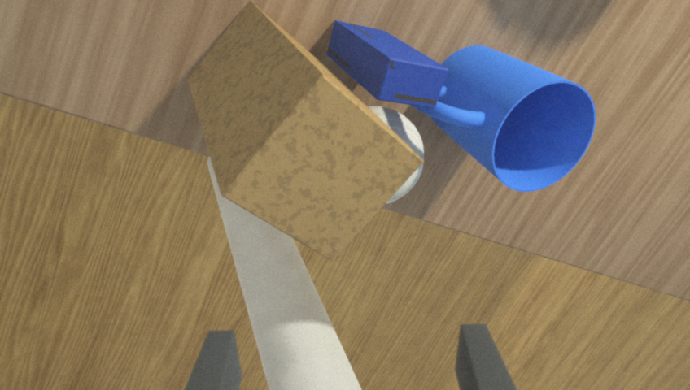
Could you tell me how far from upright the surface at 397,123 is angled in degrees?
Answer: 25 degrees
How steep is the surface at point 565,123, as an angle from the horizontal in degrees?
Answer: 89 degrees
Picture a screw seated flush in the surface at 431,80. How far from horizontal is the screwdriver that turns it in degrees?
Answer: 90 degrees
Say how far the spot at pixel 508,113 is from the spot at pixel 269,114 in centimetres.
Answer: 16 cm
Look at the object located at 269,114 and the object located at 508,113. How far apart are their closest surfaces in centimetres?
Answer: 4 cm
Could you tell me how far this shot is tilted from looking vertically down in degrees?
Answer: 35 degrees
